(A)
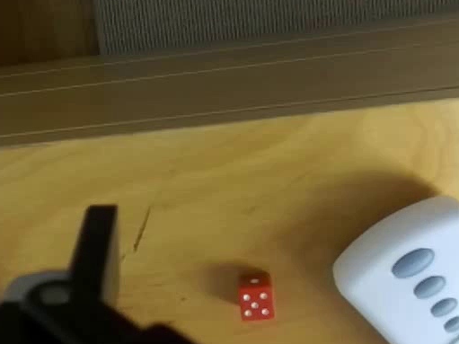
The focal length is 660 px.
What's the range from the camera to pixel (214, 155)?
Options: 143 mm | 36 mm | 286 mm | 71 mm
286 mm

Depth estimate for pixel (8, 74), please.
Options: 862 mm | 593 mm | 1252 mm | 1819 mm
862 mm

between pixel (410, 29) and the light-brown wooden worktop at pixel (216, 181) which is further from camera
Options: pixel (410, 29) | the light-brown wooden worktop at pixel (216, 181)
pixel (410, 29)

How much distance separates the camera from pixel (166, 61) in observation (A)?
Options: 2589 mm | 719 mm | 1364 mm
719 mm

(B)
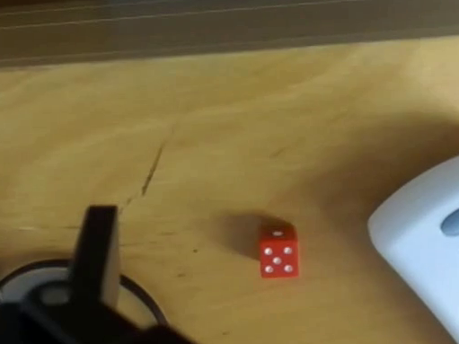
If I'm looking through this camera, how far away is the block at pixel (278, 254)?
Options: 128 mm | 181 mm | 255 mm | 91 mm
255 mm

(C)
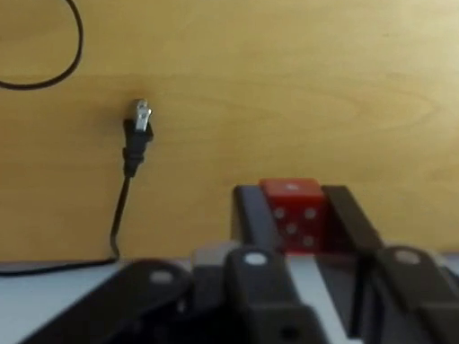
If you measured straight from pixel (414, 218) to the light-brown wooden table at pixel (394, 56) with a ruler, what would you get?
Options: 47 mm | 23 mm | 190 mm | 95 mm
190 mm

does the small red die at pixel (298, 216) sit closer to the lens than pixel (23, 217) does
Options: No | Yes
Yes

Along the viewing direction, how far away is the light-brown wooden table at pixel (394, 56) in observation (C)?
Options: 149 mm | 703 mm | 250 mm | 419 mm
419 mm

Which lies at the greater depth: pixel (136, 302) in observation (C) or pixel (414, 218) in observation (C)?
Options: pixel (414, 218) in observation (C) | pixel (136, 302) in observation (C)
pixel (414, 218) in observation (C)

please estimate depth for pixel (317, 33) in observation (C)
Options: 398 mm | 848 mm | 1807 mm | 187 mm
398 mm

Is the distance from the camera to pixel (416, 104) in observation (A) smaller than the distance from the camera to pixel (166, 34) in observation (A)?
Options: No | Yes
Yes

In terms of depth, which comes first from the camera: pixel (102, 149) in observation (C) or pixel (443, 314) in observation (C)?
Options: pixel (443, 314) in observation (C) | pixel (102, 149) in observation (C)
pixel (443, 314) in observation (C)

